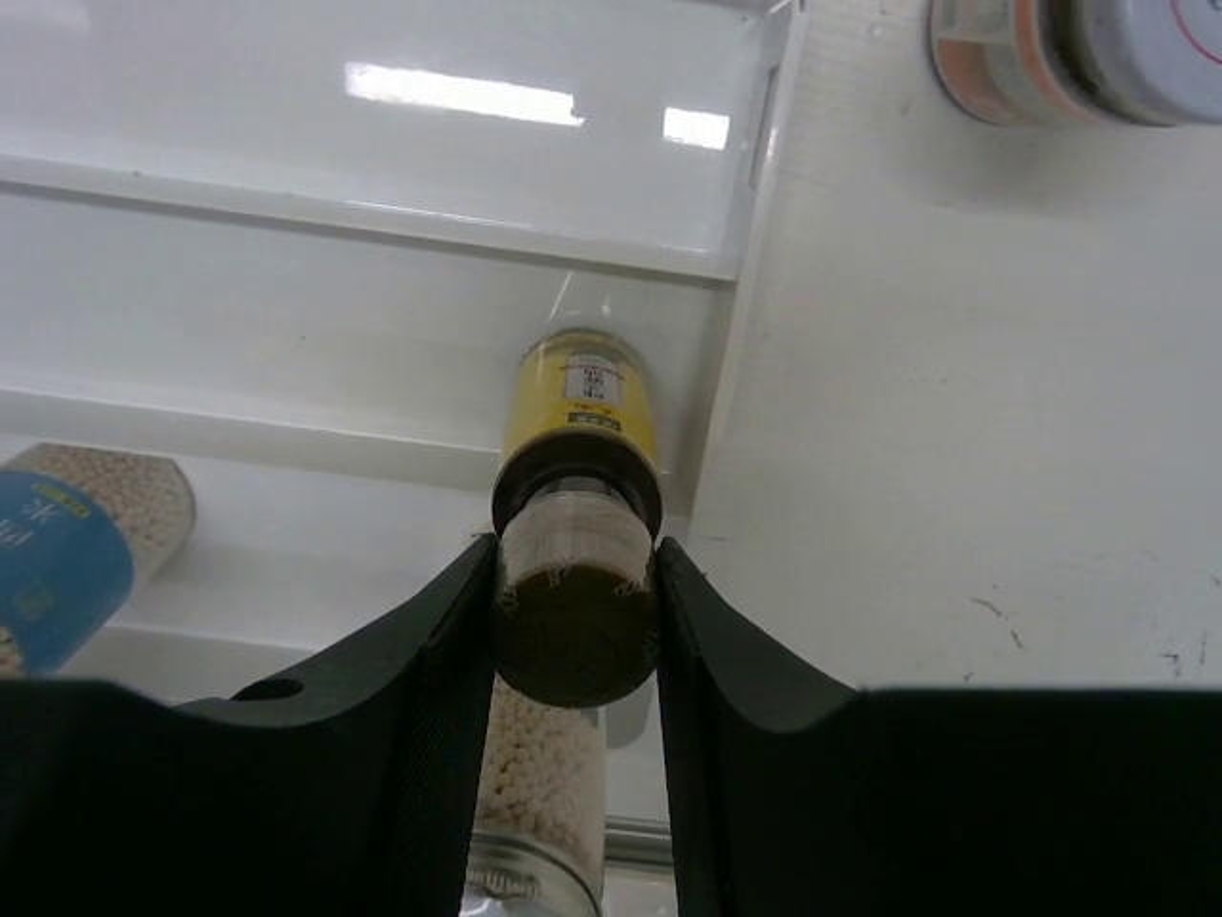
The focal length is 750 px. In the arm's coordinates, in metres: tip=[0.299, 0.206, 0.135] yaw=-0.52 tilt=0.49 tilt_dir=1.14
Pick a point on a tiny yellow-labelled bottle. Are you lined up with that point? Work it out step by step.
Tiny yellow-labelled bottle: at (583, 398)
Spot straight below the gripper: (579, 553)
Offset right in the picture ≈ -0.003 m
Offset up in the picture ≈ 0.021 m
Picture right, in the arm's axes = (cos(yaw), sin(yaw)) = (cos(-0.52), sin(-0.52)) = (0.868, -0.497)
Picture up, in the arm's axes = (-sin(yaw), cos(yaw)) = (0.497, 0.868)
Move = offset right × picture right + offset up × picture up = -0.003 × (0.868, -0.497) + 0.021 × (0.497, 0.868) = (0.008, 0.020) m
New position = tip + move = (0.299, 0.206) + (0.008, 0.020) = (0.307, 0.226) m
Length of the move = √(0.008² + 0.020²) = 0.022 m
Lined up (within 0.02 m)? 0.022 ≥ 0.02, so no
